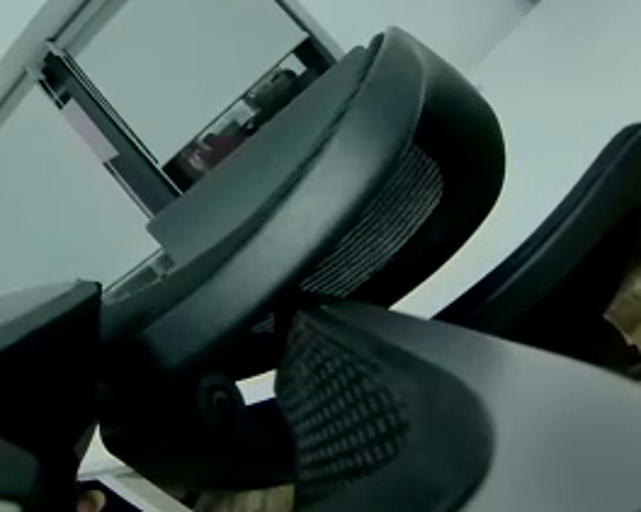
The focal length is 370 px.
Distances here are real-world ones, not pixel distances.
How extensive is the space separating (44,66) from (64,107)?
19.6 centimetres

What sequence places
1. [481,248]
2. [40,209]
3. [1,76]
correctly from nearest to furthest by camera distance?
[481,248], [1,76], [40,209]

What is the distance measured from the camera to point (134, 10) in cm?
92.3

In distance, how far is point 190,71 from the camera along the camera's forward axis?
1051 millimetres

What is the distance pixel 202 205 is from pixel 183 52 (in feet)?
1.753

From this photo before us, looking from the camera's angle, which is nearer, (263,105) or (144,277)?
(263,105)

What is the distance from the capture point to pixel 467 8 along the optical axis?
887mm

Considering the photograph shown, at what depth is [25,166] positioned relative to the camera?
1106mm

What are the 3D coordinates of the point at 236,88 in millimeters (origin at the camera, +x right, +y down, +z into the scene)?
(-256, -537, 1099)

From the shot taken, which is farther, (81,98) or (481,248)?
(81,98)

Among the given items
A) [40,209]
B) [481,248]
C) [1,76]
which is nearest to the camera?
[481,248]

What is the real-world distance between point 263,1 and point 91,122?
773 mm

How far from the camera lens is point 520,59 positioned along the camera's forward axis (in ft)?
2.452

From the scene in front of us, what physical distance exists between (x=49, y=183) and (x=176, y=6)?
0.851 m

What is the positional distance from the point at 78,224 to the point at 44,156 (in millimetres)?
303

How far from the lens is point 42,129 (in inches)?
41.19

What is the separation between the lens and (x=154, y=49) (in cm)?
99.9

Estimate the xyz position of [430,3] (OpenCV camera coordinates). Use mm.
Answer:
(348, -640, 871)

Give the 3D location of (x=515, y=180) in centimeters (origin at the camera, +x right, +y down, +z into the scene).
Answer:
(29.0, -9.1, 54.9)

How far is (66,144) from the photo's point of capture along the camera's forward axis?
1084mm

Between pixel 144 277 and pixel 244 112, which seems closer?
pixel 244 112

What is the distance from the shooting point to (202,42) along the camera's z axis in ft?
3.311

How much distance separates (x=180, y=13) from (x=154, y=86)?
27.5 centimetres
